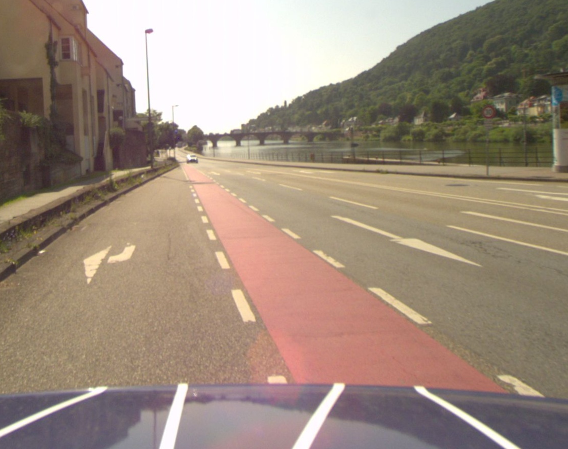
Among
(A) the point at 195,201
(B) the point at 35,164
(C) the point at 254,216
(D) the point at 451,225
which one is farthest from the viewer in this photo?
(B) the point at 35,164

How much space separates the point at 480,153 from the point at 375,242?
23118mm

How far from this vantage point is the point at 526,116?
27.4 metres

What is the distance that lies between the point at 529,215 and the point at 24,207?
13.2m

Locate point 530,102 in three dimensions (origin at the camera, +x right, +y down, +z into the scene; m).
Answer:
(12.63, -6.71, 27.36)

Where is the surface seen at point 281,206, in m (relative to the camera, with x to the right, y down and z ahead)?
(-0.24, -0.57, 13.98)

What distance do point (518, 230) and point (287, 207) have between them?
5.55 m

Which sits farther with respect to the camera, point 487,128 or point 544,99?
point 544,99

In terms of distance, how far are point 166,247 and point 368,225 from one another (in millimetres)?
4691

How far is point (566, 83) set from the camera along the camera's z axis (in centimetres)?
2179

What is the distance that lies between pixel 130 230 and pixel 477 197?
1146 cm

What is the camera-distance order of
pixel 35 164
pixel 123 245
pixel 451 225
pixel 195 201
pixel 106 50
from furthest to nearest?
pixel 106 50
pixel 35 164
pixel 195 201
pixel 451 225
pixel 123 245

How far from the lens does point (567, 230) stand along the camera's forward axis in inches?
410

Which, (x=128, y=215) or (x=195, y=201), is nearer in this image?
(x=128, y=215)

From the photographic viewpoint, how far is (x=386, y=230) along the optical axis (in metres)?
10.2

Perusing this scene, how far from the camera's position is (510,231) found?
10.2m

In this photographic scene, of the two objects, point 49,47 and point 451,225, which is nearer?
point 451,225

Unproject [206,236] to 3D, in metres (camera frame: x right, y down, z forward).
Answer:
(-1.62, 0.24, 9.18)

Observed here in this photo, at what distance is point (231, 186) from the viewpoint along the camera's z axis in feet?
69.3

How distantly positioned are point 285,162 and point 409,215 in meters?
40.8

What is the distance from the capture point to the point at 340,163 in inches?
1709

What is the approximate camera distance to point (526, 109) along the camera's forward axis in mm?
27241

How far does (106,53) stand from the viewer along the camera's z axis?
58.8 m
